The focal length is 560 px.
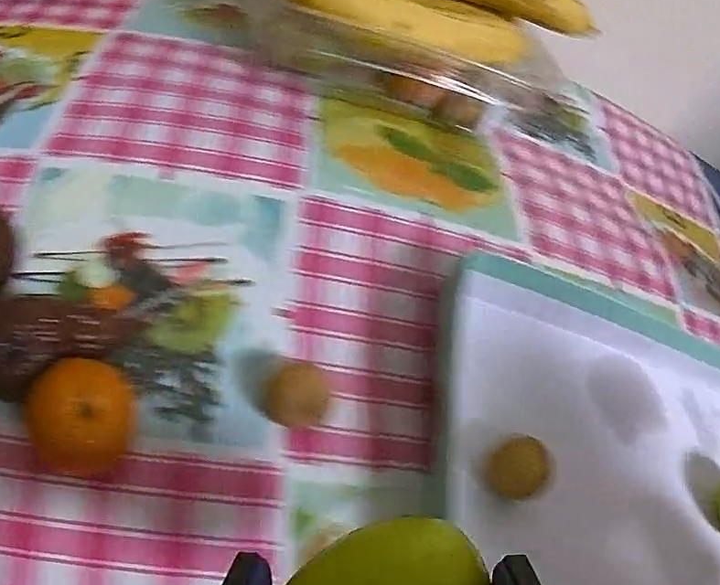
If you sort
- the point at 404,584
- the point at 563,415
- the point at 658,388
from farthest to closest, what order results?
the point at 658,388, the point at 563,415, the point at 404,584

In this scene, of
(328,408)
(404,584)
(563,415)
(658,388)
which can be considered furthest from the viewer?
(658,388)

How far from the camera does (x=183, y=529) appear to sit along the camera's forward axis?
0.165 metres

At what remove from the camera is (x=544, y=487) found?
0.648ft

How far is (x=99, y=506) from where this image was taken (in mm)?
159

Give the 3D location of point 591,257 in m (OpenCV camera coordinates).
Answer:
(0.133, -0.025, 0.308)

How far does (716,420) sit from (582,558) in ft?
0.498

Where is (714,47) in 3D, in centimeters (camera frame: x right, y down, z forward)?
(32.1, -25.2, 41.6)

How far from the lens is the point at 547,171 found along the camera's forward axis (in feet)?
1.155

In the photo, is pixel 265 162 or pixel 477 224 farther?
pixel 477 224

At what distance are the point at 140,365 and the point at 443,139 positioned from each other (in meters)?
0.218

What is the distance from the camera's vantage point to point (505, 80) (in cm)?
29.1

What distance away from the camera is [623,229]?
343 millimetres

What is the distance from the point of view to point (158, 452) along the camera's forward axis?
0.176 meters

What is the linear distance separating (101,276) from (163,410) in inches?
2.44

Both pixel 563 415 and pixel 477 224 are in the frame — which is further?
pixel 477 224

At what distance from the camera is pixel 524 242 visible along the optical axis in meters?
0.290

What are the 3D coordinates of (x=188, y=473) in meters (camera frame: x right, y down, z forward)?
(-0.058, 0.059, 0.176)

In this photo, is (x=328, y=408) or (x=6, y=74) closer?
(x=328, y=408)

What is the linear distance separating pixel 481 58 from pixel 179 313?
220mm

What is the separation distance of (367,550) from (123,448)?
9.5 centimetres

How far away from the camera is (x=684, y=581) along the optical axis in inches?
8.48

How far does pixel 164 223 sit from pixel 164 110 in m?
0.073
